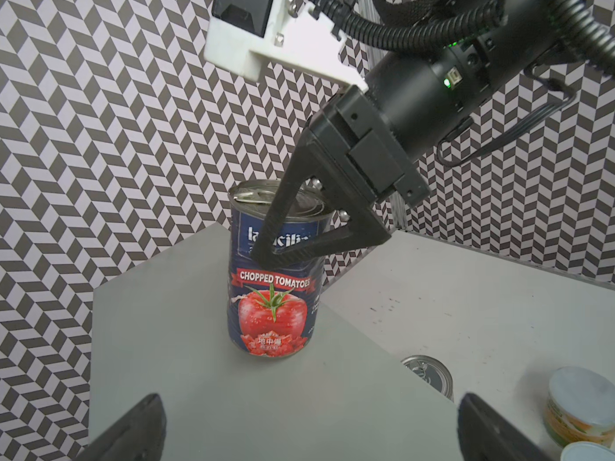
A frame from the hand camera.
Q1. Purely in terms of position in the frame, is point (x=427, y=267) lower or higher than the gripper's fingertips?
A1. higher

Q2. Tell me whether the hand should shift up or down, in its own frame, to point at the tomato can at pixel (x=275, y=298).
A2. down

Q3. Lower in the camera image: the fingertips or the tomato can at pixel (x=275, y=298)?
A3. the fingertips

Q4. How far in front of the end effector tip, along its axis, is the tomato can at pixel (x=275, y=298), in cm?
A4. 11.8

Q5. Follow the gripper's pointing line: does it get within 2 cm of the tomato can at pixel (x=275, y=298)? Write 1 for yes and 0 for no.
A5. 0

